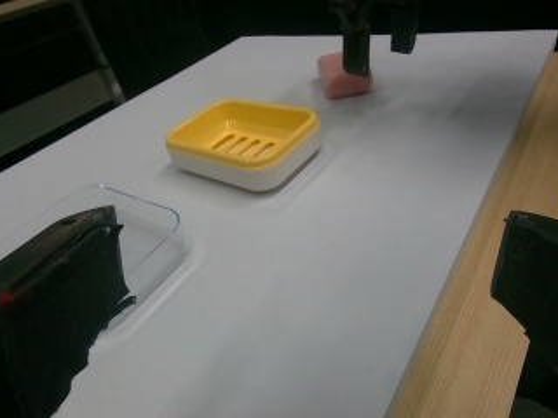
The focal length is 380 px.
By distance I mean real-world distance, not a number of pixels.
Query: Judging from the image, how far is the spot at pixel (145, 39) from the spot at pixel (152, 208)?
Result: 182.5 cm
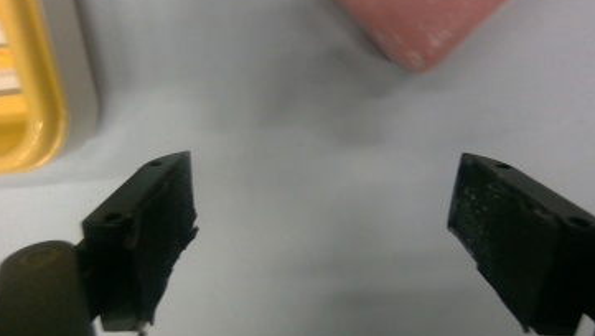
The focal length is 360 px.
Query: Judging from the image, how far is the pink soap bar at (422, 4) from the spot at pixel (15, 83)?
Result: 14.7 cm
